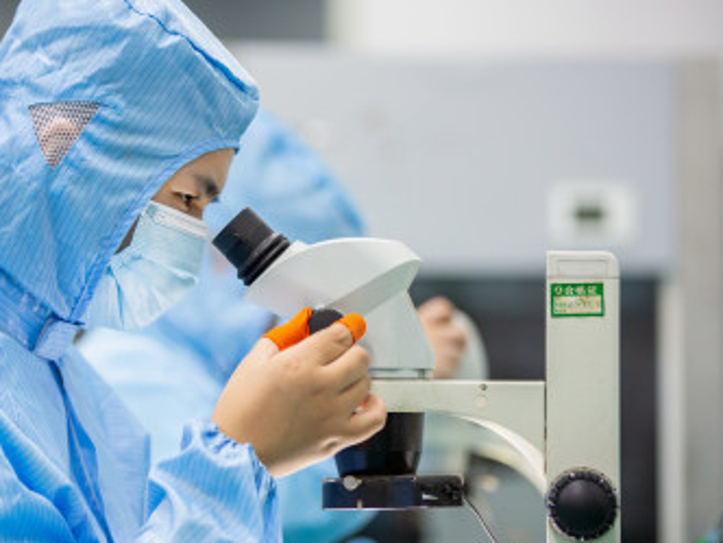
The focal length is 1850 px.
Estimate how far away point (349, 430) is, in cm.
154.2
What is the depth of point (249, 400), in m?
1.516
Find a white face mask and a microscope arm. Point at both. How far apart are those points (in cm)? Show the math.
White face mask: pixel (149, 269), depth ~ 172.3 cm
Microscope arm: pixel (482, 411), depth ~ 158.4 cm
Difference across the image ~ 31.9 cm
Depth difference = 172.3 - 158.4 = 13.9 cm
Distance = sqrt(difference across the image**2 + depth difference**2) = sqrt(31.9**2 + 13.9**2) = 34.8 cm
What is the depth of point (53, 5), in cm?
164.2
